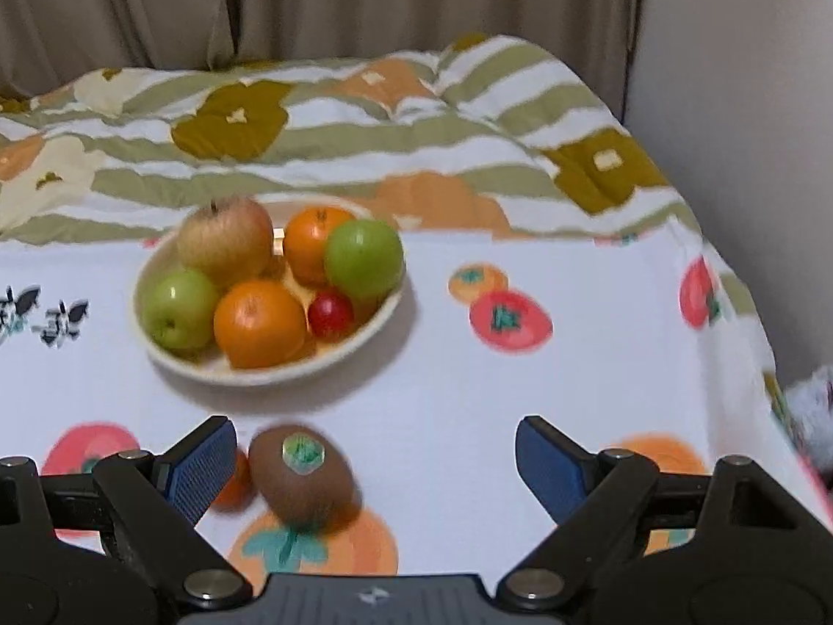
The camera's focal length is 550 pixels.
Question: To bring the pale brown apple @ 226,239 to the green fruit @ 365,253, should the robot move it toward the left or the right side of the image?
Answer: right

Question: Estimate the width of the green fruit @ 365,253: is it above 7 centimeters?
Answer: no

